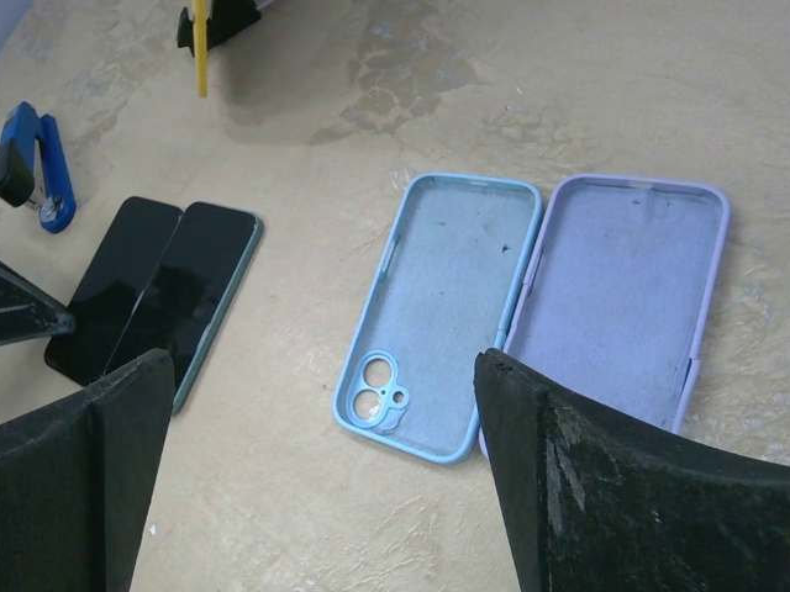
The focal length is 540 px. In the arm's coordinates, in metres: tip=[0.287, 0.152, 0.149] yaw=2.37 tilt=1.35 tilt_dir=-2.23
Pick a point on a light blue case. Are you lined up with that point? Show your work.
Light blue case: pixel (448, 278)
Spot straight below the gripper: (453, 438)
Offset right in the picture ≈ 0.005 m
Offset up in the picture ≈ 0.085 m
Picture right, in the arm's axes = (cos(yaw), sin(yaw)) = (cos(2.37), sin(2.37)) = (-0.717, 0.697)
Picture up, in the arm's axes = (-sin(yaw), cos(yaw)) = (-0.697, -0.717)
Move = offset right · picture right + offset up · picture up = 0.005 · (-0.717, 0.697) + 0.085 · (-0.697, -0.717) = (-0.063, -0.057) m
Goal = tip + move = (0.287, 0.152) + (-0.063, -0.057) = (0.224, 0.095) m
Length of the move = √((-0.063)² + (-0.057)²) = 0.085 m
Lined up (within 0.02 m)? 0.085 ≥ 0.02, so no
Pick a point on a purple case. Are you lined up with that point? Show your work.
Purple case: pixel (619, 280)
Spot straight below the gripper: (453, 438)
Offset right in the picture ≈ 0.085 m
Offset up in the picture ≈ 0.065 m
Picture right, in the arm's axes = (cos(yaw), sin(yaw)) = (cos(2.37), sin(2.37)) = (-0.717, 0.697)
Picture up, in the arm's axes = (-sin(yaw), cos(yaw)) = (-0.697, -0.717)
Move = offset right · picture right + offset up · picture up = 0.085 · (-0.717, 0.697) + 0.065 · (-0.697, -0.717) = (-0.106, 0.013) m
Goal = tip + move = (0.287, 0.152) + (-0.106, 0.013) = (0.181, 0.165) m
Length of the move = √((-0.106)² + 0.013²) = 0.107 m
Lined up (within 0.02 m)? 0.107 ≥ 0.02, so no
